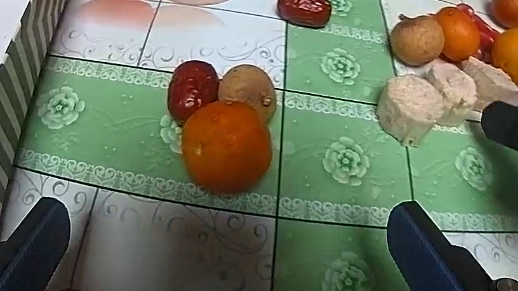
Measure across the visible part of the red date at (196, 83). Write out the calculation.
Real size ≈ 2.4 cm
Opposite edges: (167, 105), (214, 70)
Apparent size = √((214 − 167)² + (105 − 70)²) = 59 px
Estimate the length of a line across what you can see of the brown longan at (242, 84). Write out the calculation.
Real size ≈ 2.3 cm
Opposite edges: (223, 75), (276, 102)
Apparent size = √((276 − 223)² + (102 − 75)²) = 59 px
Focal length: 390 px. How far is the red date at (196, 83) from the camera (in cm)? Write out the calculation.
Depth = focal length × real size ÷ apparent size = 390 × 2.4 ÷ 59 = 15.9 cm
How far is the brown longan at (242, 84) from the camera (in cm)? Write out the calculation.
Depth = focal length × real size ÷ apparent size = 390 × 2.3 ÷ 59 = 15.2 cm
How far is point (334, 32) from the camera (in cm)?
20.1
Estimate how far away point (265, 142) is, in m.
0.132
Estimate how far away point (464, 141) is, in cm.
16.7
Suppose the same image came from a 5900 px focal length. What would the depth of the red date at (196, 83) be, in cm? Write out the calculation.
Depth = focal length × real size ÷ apparent size = 5900 × 2.4 ÷ 59 = 240.0 cm
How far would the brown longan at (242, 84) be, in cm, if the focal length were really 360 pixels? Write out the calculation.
Depth = focal length × real size ÷ apparent size = 360 × 2.3 ÷ 59 = 14.0 cm
